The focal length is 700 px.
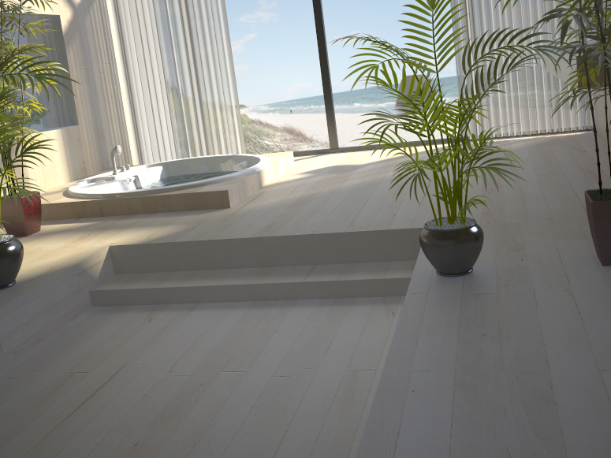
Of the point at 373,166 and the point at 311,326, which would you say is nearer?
the point at 311,326

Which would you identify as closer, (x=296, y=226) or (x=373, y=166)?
(x=296, y=226)

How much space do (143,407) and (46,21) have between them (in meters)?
4.33

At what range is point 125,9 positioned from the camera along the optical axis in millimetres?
6716

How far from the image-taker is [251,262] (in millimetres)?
3900

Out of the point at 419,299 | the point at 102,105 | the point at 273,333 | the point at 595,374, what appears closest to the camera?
the point at 595,374

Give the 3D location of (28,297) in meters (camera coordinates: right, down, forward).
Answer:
(-1.32, 0.32, 3.40)

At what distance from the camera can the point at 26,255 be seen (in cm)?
412

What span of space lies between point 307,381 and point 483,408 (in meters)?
0.98

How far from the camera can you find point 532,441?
65.2 inches

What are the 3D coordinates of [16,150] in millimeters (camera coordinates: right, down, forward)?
(-1458, -400, 3541)

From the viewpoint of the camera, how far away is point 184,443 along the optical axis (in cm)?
238

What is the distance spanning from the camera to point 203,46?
21.8 ft

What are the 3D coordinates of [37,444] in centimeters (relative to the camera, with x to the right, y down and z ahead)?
(-92, 74, 251)

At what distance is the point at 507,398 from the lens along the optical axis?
1.86 m

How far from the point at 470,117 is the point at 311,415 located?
127cm

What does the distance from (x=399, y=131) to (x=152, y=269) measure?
43.5ft

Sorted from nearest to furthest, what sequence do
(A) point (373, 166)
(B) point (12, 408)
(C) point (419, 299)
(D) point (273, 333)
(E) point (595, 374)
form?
(E) point (595, 374) < (C) point (419, 299) < (B) point (12, 408) < (D) point (273, 333) < (A) point (373, 166)

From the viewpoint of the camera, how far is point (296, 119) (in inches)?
656

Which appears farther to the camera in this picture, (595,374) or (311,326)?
(311,326)

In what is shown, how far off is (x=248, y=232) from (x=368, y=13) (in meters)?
13.3

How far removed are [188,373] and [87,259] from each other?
1278mm

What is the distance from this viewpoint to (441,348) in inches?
86.7
